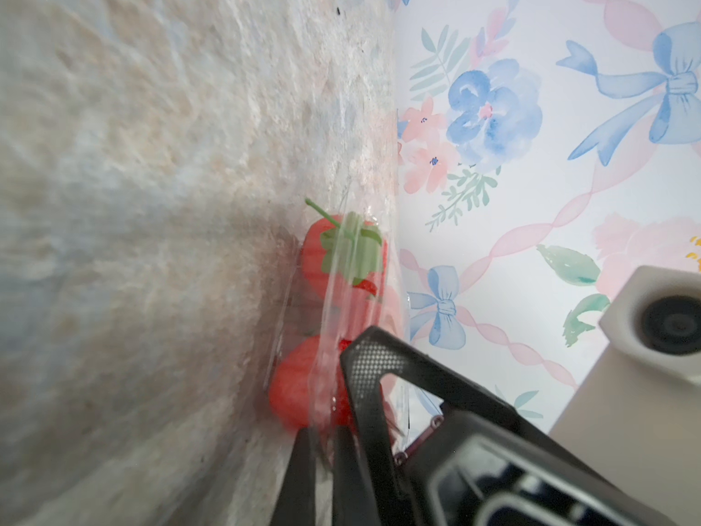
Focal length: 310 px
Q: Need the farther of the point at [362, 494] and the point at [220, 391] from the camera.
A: point at [220, 391]
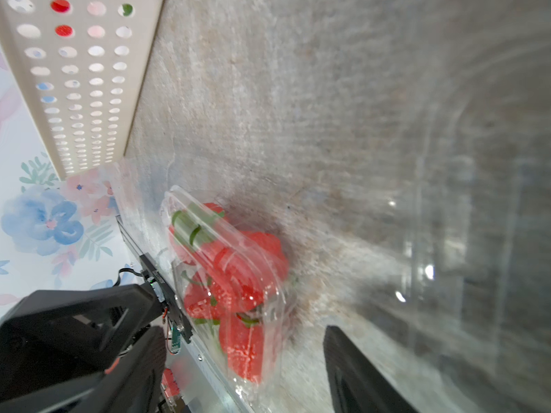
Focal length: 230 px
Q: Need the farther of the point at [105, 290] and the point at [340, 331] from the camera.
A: point at [105, 290]
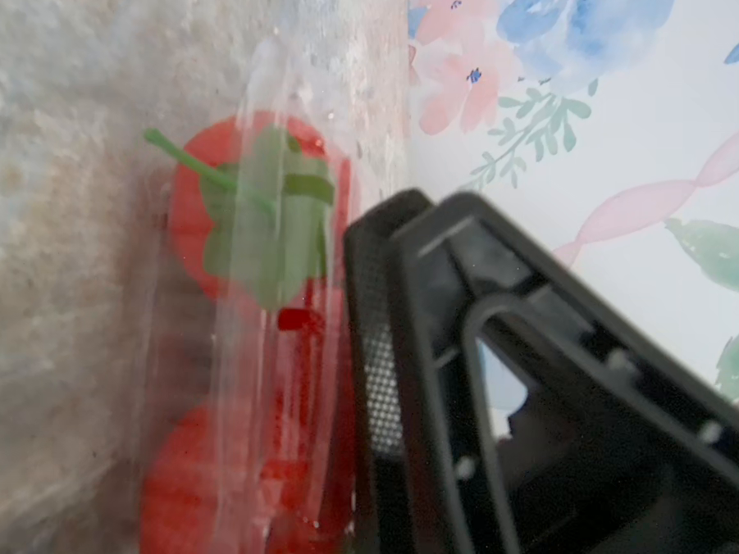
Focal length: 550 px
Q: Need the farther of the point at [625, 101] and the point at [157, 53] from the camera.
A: point at [625, 101]
